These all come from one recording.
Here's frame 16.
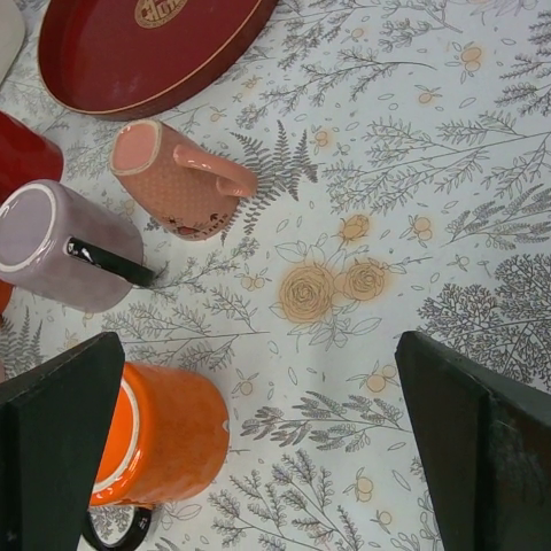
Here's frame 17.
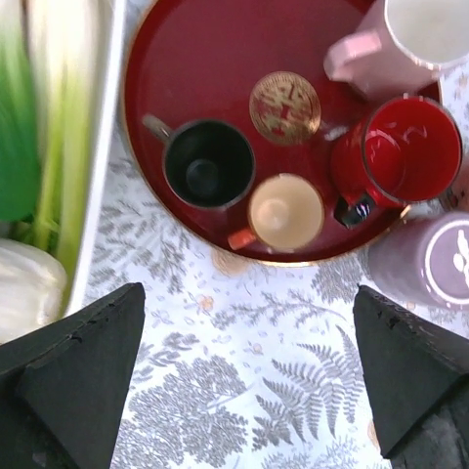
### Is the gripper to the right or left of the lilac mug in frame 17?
left

